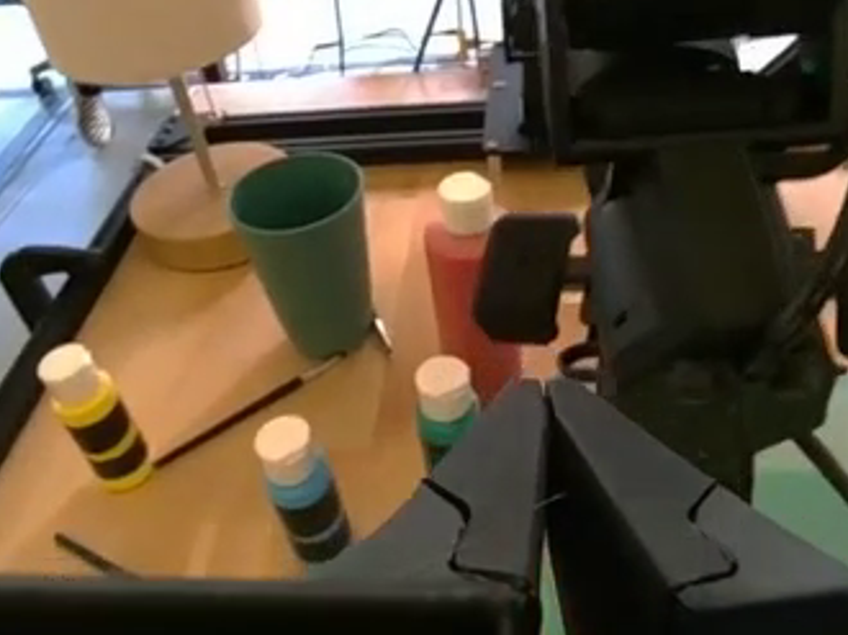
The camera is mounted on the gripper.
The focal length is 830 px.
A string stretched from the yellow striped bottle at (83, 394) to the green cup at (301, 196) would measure 18.2 cm.
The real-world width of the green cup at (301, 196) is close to 6.9 cm.
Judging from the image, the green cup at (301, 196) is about 13.5 cm long.
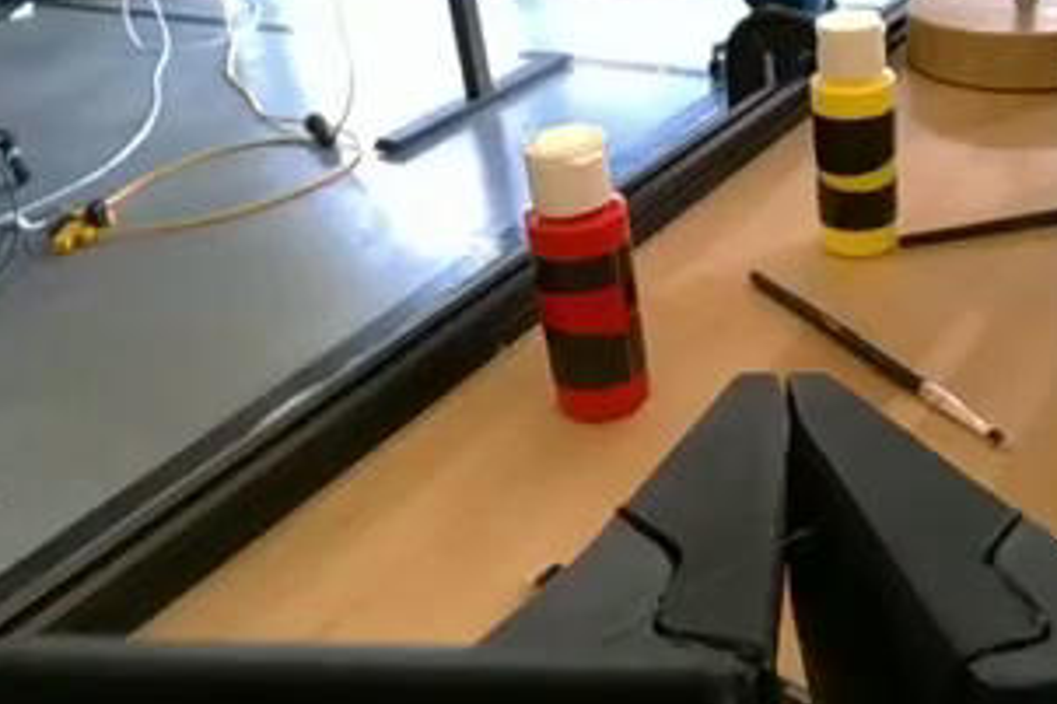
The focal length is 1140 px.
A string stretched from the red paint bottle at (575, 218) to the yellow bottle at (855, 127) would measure 14.2 cm.
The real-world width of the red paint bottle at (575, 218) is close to 3.1 cm.
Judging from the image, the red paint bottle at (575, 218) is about 10.4 cm long.
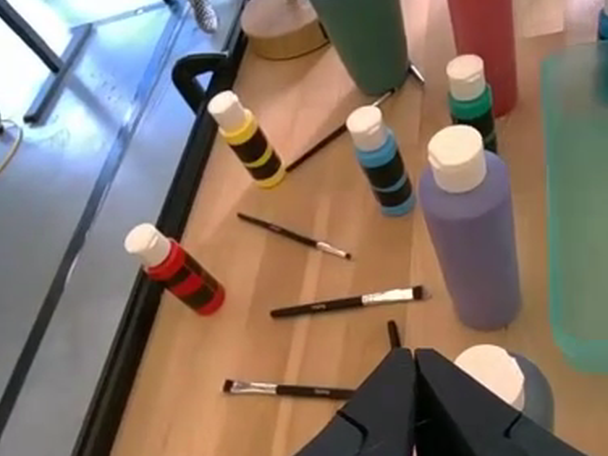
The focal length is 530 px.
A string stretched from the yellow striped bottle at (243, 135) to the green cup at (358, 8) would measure 14.9 cm.
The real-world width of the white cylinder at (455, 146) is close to 2.6 cm.
